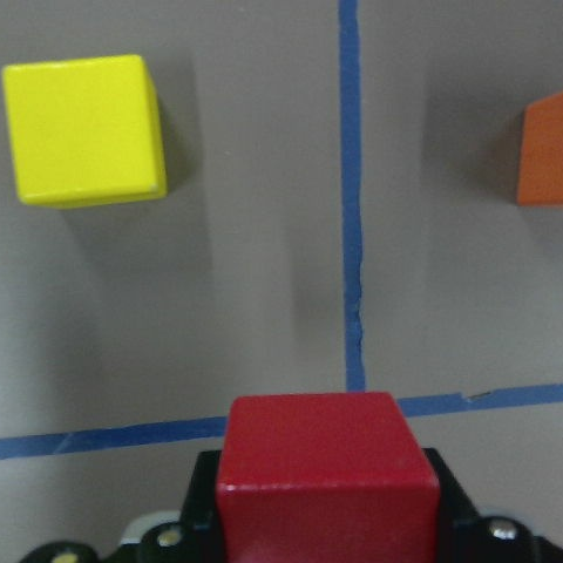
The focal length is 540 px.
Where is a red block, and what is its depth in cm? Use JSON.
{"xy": [326, 480], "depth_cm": 12.6}
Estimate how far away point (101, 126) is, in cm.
19.6
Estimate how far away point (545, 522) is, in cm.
28.5
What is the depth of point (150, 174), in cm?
19.9
